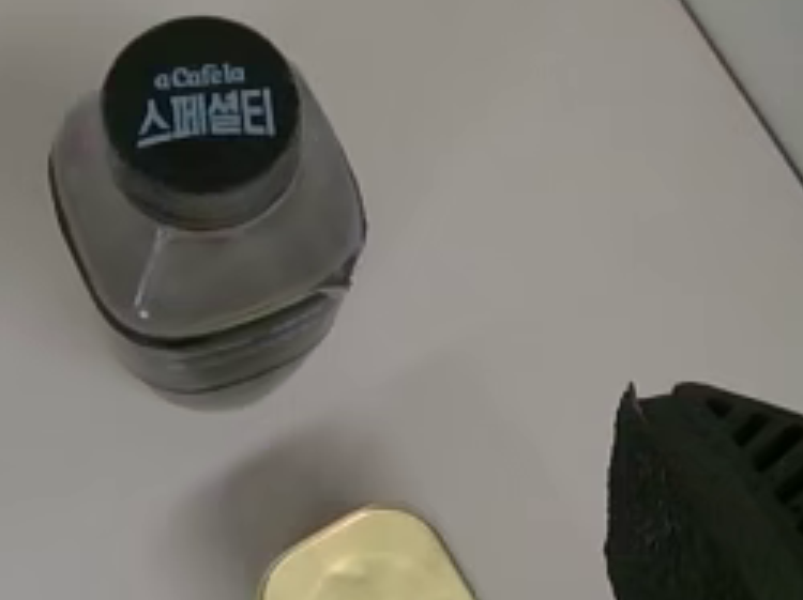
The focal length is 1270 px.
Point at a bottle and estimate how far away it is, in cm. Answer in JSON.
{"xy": [210, 203], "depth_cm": 24.4}
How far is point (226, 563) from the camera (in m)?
0.39
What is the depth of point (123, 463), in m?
0.39
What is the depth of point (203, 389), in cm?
34.9
